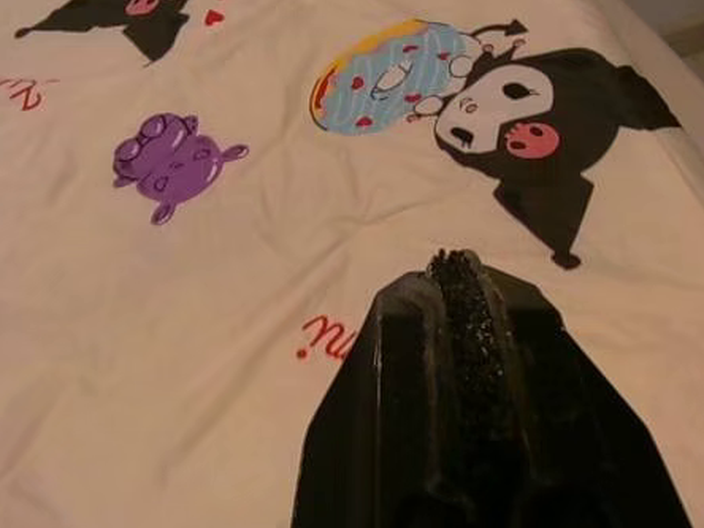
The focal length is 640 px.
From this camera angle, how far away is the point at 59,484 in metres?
0.38

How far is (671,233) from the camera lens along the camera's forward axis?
0.40 m

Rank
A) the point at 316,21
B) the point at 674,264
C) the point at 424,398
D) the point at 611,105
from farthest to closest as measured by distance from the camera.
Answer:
the point at 316,21, the point at 611,105, the point at 674,264, the point at 424,398

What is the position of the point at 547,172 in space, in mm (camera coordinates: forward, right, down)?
(447, 138, -64)

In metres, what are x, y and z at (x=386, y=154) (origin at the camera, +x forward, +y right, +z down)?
(0.496, 0.027, -0.084)

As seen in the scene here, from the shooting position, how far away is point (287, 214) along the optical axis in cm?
48.3

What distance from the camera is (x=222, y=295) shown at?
44.9cm

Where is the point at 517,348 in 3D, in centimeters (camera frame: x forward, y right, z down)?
(7.5, 1.9, 1.0)

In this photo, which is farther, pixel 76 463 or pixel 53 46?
pixel 53 46

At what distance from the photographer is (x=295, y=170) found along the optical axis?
50.8cm

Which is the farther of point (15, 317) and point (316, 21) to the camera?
point (316, 21)

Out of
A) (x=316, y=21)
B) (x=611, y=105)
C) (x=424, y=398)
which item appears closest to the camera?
(x=424, y=398)

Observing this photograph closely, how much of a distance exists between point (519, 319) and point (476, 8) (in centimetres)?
55.0

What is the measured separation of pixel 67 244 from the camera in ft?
1.67

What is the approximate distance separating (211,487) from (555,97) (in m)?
0.36

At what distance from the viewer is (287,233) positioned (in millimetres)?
472

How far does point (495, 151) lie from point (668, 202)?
124mm

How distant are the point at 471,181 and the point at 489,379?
1.313 ft

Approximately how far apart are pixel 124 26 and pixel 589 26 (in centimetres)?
46.5

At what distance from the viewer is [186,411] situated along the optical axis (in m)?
0.40

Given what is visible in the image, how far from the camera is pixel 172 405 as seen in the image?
404 millimetres

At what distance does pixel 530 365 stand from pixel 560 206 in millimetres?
377

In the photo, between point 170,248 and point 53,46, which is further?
point 53,46
